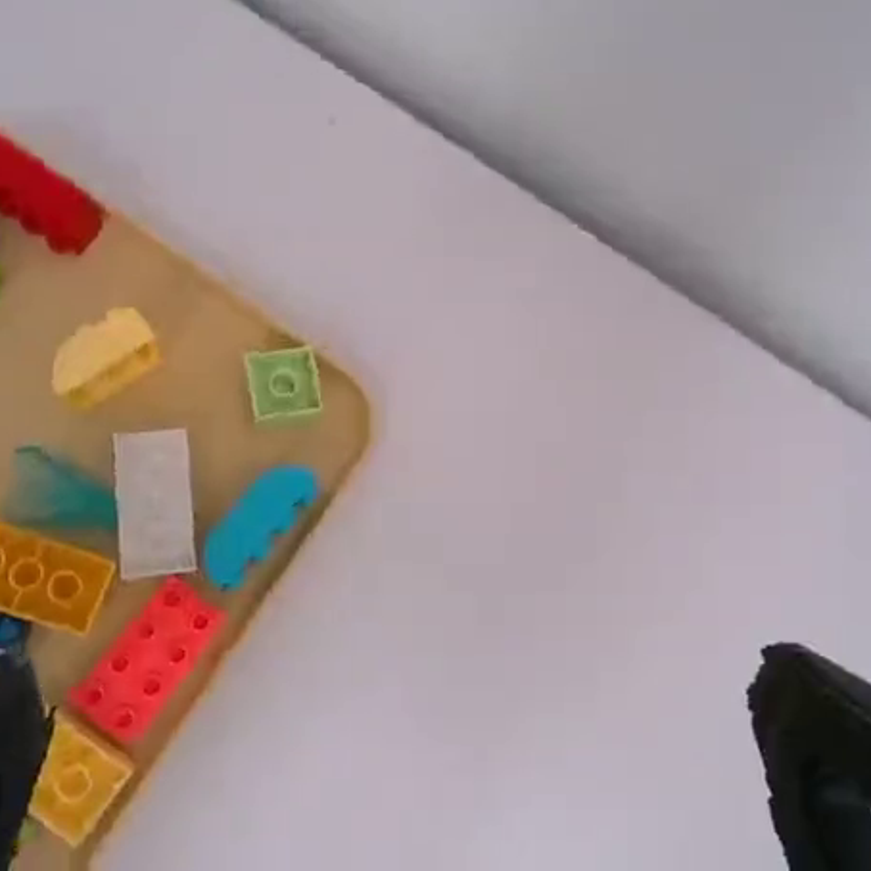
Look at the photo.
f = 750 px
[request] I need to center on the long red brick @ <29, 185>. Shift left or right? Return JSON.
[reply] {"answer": "left"}
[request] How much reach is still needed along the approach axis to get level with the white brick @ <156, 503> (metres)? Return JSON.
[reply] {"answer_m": 0.210}
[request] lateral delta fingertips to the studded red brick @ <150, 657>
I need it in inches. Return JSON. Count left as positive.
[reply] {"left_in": 4.1}
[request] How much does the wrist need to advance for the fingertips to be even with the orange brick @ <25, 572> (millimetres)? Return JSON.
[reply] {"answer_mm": 175}
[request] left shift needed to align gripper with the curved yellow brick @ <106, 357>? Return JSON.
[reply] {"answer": true}
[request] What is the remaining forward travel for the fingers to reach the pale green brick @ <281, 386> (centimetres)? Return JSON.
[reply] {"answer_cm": 25.1}
